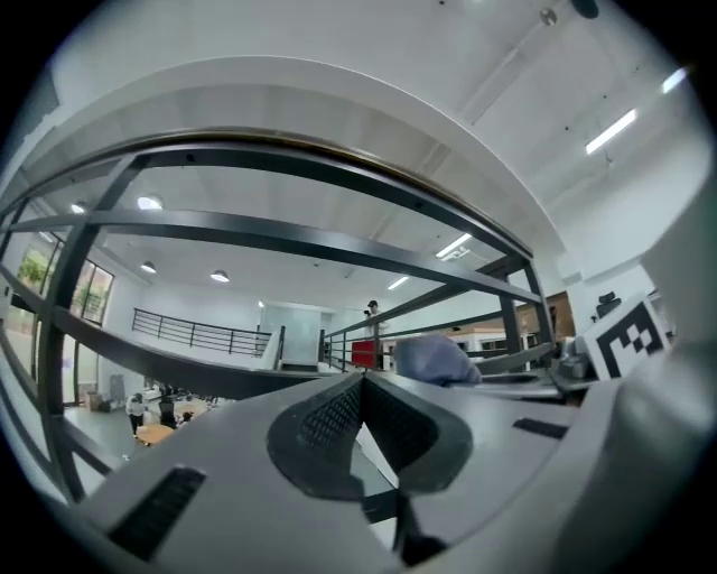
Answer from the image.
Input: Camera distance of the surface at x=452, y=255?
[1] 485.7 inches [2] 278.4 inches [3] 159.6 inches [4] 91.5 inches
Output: [3]
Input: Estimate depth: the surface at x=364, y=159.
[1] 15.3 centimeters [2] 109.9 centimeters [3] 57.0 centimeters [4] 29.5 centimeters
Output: [4]
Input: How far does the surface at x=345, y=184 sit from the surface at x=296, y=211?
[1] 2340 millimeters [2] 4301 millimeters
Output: [2]
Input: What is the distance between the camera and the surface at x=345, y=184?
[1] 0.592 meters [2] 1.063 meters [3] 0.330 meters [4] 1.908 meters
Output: [3]
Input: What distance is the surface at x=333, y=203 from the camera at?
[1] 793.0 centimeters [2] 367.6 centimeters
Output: [2]
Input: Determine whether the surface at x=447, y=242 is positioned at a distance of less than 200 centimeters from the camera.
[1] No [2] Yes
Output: [1]
